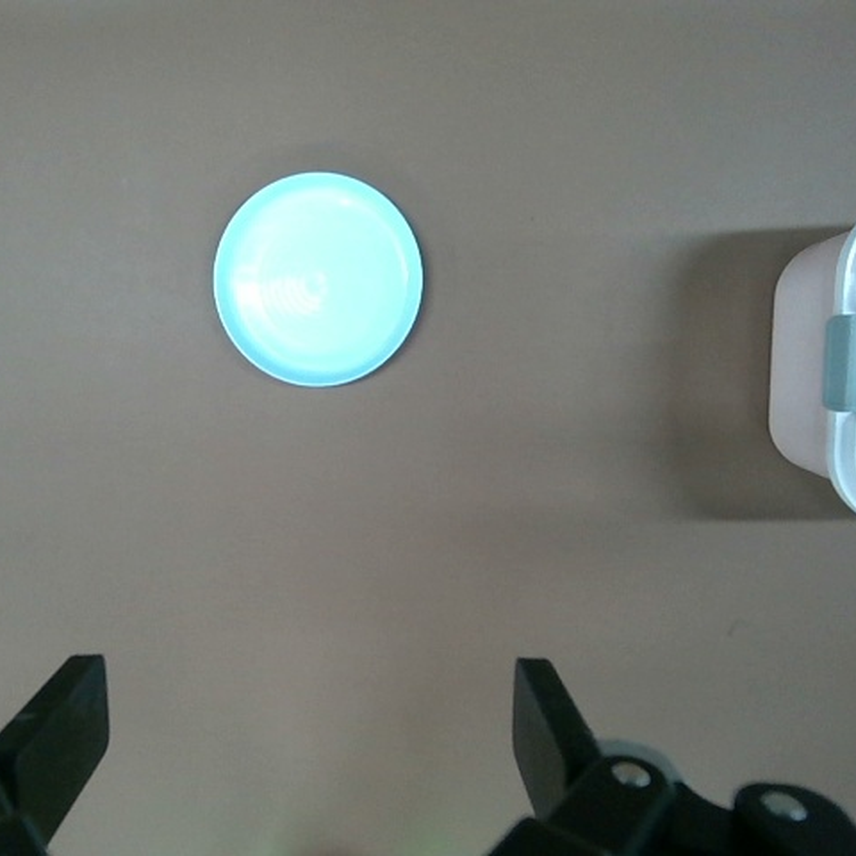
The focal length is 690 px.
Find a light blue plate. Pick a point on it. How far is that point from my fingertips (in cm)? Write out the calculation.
Where the fingertips would meet: at (310, 697), depth ≈ 16.4 cm
Light blue plate: at (318, 268), depth ≈ 61.9 cm
Ahead = object depth - fingertip depth = 61.9 - 16.4 = 45.5 cm
Right of the fingertips ≈ -2.1 cm
Down from the fingertips ≈ -21.2 cm
Total distance = √(ahead² + right² + down²) = √(45.5² + (-2.1)² + (-21.2)²) = 50.2 cm
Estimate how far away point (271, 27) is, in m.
0.603
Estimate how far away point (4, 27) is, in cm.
61.7
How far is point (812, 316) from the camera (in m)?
0.518
